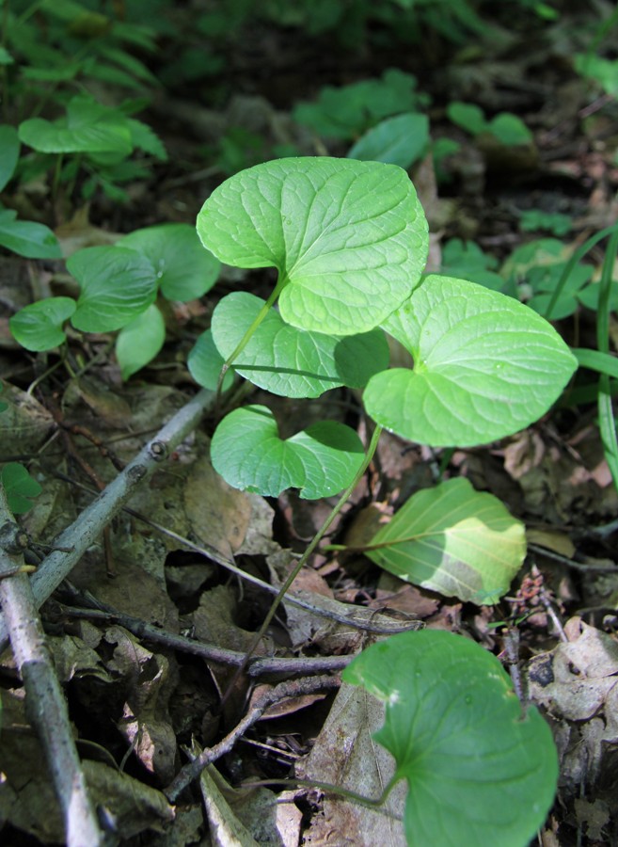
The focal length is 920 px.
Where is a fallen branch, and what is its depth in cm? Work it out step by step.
Pixel: (243, 727)
Edges: (164, 791), (335, 677)
Size in pixels = sqrt((335 - 164)^2 + (791 - 677)^2) = 206 px
True size ≈ 6.7 cm
Depth = focal length * true size / size in pixels = 920 * 6.7 / 206 = 29.9 cm
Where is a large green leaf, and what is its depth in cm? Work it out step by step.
Pixel: (324, 238)
Edges: (205, 202), (423, 266)
Size in pixels = sqrt((423 - 205)^2 + (266 - 202)^2) = 227 px
True size ≈ 7.6 cm
Depth = focal length * true size / size in pixels = 920 * 7.6 / 227 = 30.8 cm
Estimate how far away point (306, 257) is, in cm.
30.8
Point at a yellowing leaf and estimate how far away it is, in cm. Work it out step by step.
Pixel: (453, 542)
Edges: (376, 533), (525, 551)
Size in pixels = sqrt((525 - 376)^2 + (551 - 533)^2) = 150 px
True size ≈ 6.0 cm
Depth = focal length * true size / size in pixels = 920 * 6.0 / 150 = 36.8 cm
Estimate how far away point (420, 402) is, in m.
0.28
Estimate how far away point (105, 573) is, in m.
0.33
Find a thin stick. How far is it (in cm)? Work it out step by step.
Pixel: (261, 583)
Edges: (58, 476), (419, 626)
Size in pixels = sqrt((419 - 58)^2 + (626 - 476)^2) = 391 px
True size ≈ 14.4 cm
Depth = focal length * true size / size in pixels = 920 * 14.4 / 391 = 33.9 cm
